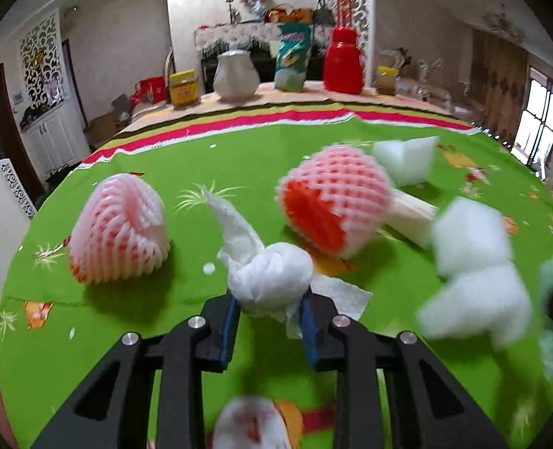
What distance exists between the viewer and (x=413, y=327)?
128 mm

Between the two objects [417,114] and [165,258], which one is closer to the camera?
[165,258]

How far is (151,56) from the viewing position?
2290mm

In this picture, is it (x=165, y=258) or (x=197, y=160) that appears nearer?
(x=165, y=258)

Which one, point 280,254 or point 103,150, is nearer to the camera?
point 280,254

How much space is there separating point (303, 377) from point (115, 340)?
13.7 centimetres

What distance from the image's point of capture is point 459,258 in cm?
12.8

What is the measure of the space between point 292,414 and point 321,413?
1.7 centimetres

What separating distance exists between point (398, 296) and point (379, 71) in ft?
2.637

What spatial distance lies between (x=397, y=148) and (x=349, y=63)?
0.519 m

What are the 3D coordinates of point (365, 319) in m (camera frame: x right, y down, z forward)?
(0.062, 0.065, 0.137)

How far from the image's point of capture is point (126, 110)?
2.709 m

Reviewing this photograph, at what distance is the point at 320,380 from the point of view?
110mm

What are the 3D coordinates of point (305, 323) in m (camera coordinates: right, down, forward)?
(0.012, 0.041, 0.087)

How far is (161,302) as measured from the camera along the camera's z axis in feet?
0.482

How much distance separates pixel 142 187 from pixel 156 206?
0.060 feet

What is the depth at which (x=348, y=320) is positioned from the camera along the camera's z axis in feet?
0.257

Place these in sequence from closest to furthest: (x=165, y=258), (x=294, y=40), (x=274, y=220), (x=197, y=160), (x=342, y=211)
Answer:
(x=342, y=211) → (x=165, y=258) → (x=274, y=220) → (x=197, y=160) → (x=294, y=40)

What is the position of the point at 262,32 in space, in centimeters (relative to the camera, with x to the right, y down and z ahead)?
(-12.4, -190.8, 162.8)

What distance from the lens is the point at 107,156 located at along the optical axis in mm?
345

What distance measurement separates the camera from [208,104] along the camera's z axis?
531 mm

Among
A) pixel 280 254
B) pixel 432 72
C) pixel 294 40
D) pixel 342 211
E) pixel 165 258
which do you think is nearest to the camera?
pixel 280 254
